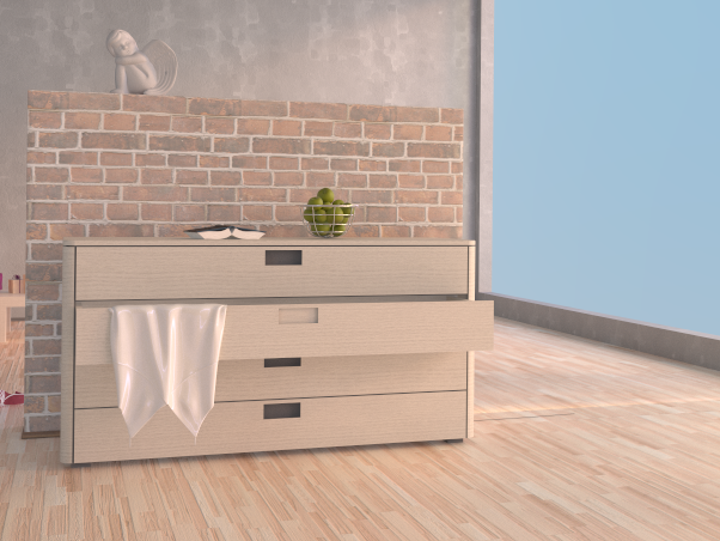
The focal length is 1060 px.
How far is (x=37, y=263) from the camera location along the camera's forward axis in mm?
3300

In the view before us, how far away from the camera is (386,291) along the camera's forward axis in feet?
10.2

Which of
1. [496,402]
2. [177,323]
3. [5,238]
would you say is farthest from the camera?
[5,238]

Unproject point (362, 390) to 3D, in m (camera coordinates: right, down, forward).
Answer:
(0.01, 0.35, 3.11)

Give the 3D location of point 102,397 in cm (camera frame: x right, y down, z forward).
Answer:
(-69, 34, 292)

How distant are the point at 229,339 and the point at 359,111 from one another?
1079 mm

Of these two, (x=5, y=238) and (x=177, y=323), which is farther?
(x=5, y=238)

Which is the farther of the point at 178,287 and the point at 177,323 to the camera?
the point at 178,287

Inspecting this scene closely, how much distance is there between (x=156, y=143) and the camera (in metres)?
3.37

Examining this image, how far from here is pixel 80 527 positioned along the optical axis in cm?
240

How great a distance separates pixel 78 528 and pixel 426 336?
1031mm

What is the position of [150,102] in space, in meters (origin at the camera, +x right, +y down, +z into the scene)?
(-0.66, -0.53, 3.36)

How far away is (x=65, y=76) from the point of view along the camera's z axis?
6783 millimetres

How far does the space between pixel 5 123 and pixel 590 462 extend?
4.91 meters

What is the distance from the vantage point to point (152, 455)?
2.97m

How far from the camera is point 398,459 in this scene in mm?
3026

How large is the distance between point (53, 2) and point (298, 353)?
15.4ft

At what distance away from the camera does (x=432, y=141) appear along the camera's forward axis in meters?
3.61

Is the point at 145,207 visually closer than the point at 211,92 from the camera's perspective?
Yes

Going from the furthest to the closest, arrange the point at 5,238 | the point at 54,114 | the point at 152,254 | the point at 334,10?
the point at 334,10 → the point at 5,238 → the point at 54,114 → the point at 152,254

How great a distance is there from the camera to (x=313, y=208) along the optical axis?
3236mm

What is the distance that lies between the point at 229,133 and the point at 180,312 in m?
0.87

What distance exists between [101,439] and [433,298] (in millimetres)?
1058
